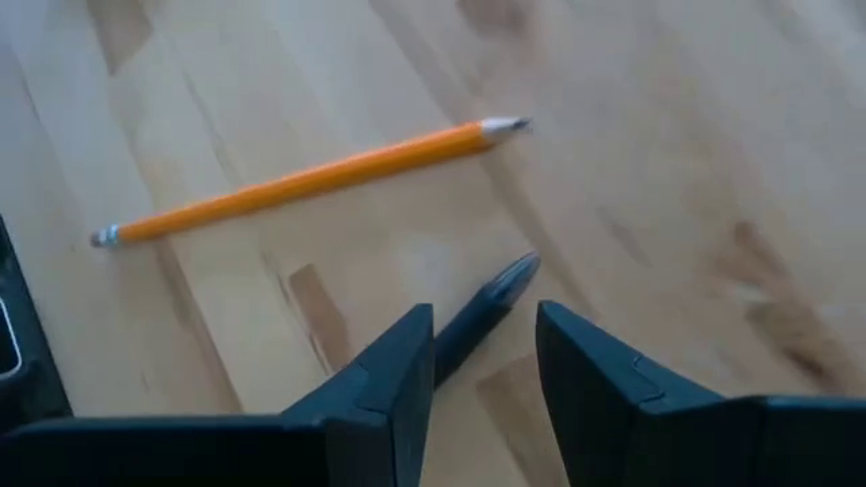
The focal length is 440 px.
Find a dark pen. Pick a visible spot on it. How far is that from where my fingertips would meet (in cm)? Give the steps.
Where the fingertips would meet: pixel (483, 320), depth ≈ 10.9 cm
Dark pen: pixel (490, 303), depth ≈ 12.5 cm
Ahead = object depth − fingertip depth = 12.5 − 10.9 = 1.6 cm
Right of the fingertips ≈ 0.4 cm
Down from the fingertips ≈ -0.2 cm
Total distance = √(ahead² + right² + down²) = √(1.6² + 0.4² + (-0.2)²) = 1.7 cm
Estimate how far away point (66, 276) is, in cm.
20.8
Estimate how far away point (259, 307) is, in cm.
16.4
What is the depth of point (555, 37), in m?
0.130
